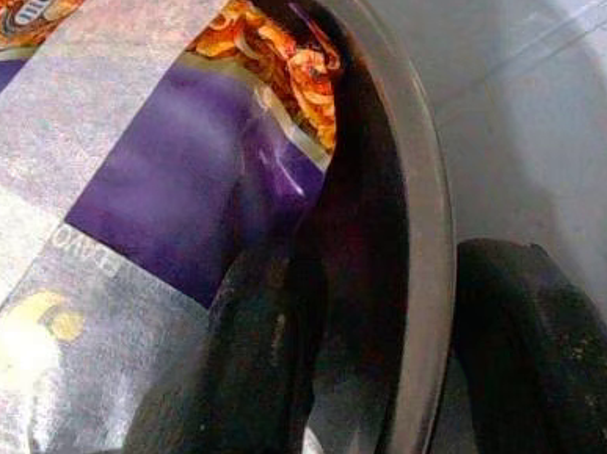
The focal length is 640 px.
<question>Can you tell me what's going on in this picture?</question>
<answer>Two dark gripper fingers straddle the curved rim of a round container holding shiny purple and silvery packaging with a picture of food on it.</answer>
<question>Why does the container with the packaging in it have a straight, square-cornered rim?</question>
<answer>It doesn't; the rim that can be seen is curved.</answer>
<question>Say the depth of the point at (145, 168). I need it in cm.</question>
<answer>10.4 centimeters.</answer>
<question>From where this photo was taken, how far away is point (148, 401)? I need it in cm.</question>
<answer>7.1 centimeters.</answer>
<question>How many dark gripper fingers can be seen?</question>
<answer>Two dark gripper fingers can be seen.</answer>
